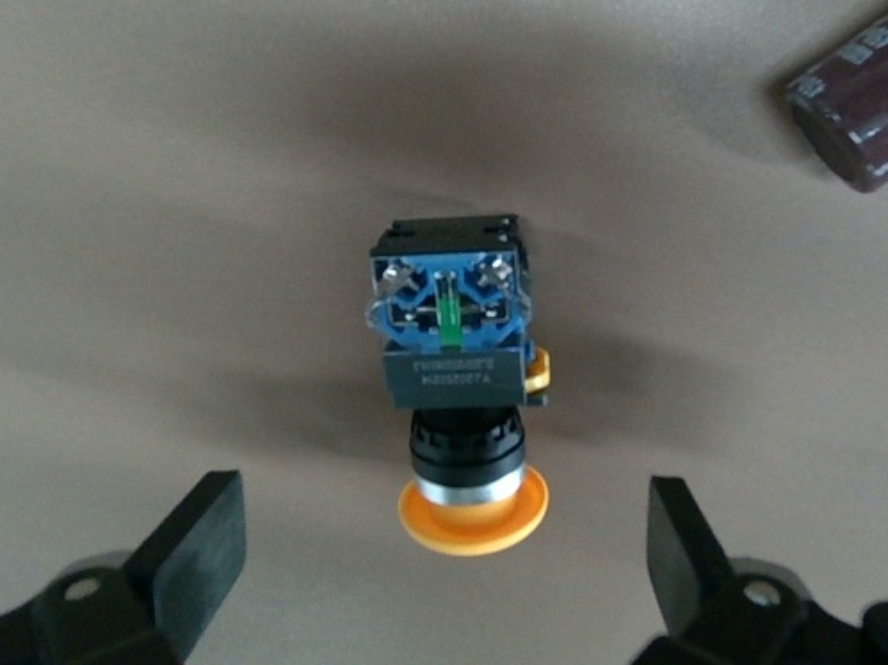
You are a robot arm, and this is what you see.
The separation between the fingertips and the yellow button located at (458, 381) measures 0.028 m.
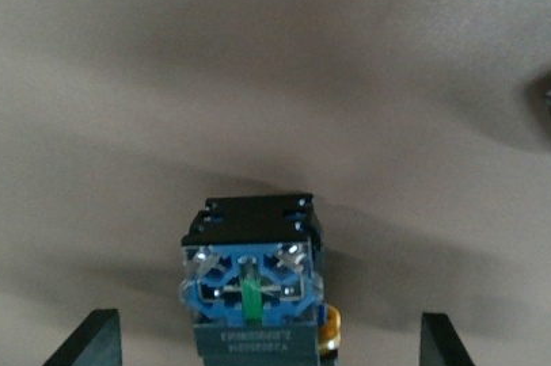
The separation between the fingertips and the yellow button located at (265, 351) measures 0.026 m.
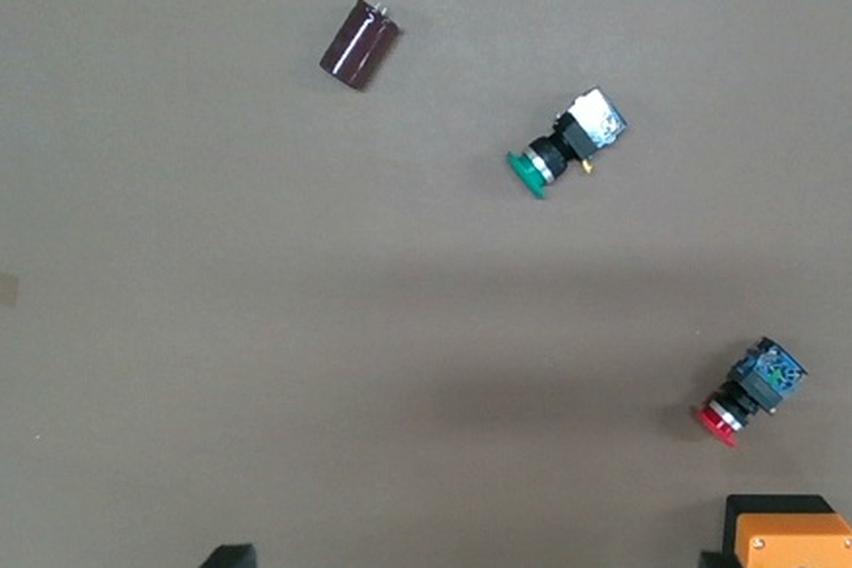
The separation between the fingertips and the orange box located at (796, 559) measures 0.422 m.
